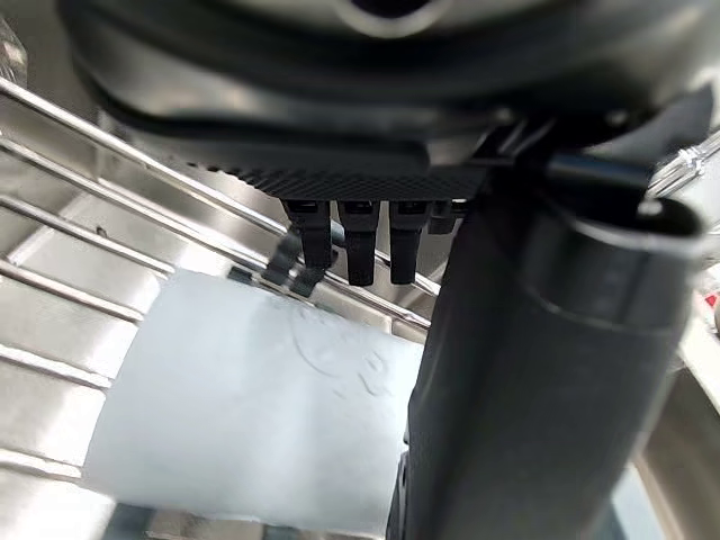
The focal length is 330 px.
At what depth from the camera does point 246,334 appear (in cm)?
12.2

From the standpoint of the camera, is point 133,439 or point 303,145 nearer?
point 303,145

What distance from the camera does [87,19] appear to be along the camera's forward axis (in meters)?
0.041

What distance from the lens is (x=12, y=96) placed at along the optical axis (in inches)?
6.91

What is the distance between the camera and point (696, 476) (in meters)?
0.370

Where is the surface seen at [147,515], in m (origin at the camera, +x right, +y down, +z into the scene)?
(-0.078, 0.079, 0.115)

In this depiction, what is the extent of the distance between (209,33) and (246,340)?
3.85 inches

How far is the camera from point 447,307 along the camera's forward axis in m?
0.063

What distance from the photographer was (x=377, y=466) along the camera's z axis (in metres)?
0.125

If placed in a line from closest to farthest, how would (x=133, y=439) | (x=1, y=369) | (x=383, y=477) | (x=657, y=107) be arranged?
(x=657, y=107) → (x=133, y=439) → (x=383, y=477) → (x=1, y=369)

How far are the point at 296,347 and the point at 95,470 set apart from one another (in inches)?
2.67

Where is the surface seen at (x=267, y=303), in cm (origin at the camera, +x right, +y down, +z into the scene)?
(-4.3, 0.6, 13.3)

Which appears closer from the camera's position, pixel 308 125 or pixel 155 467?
pixel 308 125

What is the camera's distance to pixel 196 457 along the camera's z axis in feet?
0.334

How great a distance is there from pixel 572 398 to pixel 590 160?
3.4cm

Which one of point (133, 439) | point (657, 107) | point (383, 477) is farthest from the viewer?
point (383, 477)

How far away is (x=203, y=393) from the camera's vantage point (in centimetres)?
10.6

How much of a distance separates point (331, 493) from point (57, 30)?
293 mm

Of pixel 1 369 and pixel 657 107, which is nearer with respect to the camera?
pixel 657 107

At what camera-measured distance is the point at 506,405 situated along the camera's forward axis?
51 mm

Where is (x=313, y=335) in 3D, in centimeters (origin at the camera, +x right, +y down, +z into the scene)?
(-2.5, 2.0, 13.7)

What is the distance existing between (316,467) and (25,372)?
165mm

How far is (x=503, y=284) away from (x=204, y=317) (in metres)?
0.105
